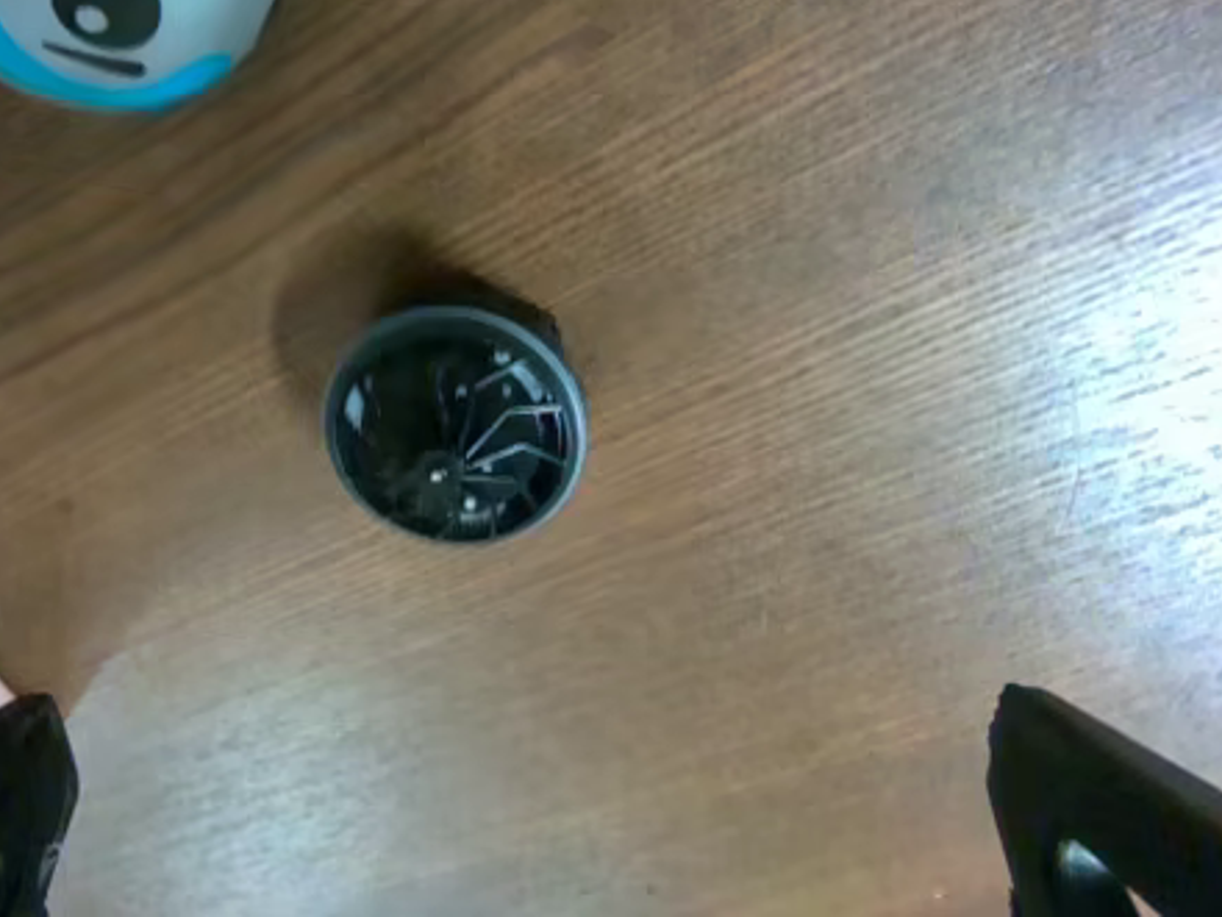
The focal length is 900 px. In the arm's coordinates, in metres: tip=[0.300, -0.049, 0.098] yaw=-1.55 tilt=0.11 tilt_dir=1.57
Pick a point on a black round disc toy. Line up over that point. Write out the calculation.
Black round disc toy: pixel (454, 412)
Spot straight below the gripper: (557, 411)
Error right in the image ~ -0.020 m
Error up in the image ~ -0.001 m
Image right, in the arm's axes = (cos(yaw), sin(yaw)) = (cos(-1.55), sin(-1.55)) = (0.021, -1.000)
Image up, in the arm's axes = (-sin(yaw), cos(yaw)) = (1.000, 0.021)
Move = error right * image right + error up * image up = -0.020 * (0.021, -1.000) + (-0.001) * (1.000, 0.021) = (-0.001, 0.020) m
New position = tip + move = (0.300, -0.049) + (-0.001, 0.020) = (0.299, -0.029) m
Distance to move = sqrt((-0.001)**2 + 0.020**2) = 0.02002 m
Lined up already (within 0.02 m)? 0.02002 >= 0.02, so no
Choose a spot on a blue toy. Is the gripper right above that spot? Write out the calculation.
Blue toy: pixel (104, 9)
Spot straight below the gripper: (557, 411)
Error right in the image ~ -0.062 m
Error up in the image ~ 0.070 m
Image right, in the arm's axes = (cos(yaw), sin(yaw)) = (cos(-1.55), sin(-1.55)) = (0.021, -1.000)
Image up, in the arm's axes = (-sin(yaw), cos(yaw)) = (1.000, 0.021)
Move = error right * image right + error up * image up = -0.062 * (0.021, -1.000) + 0.070 * (1.000, 0.021) = (0.069, 0.063) m
New position = tip + move = (0.300, -0.049) + (0.069, 0.063) = (0.369, 0.014) m
Distance to move = sqrt(0.069**2 + 0.063**2) = 0.093 m
Lined up (within 0.02 m)? 0.093 >= 0.02, so no
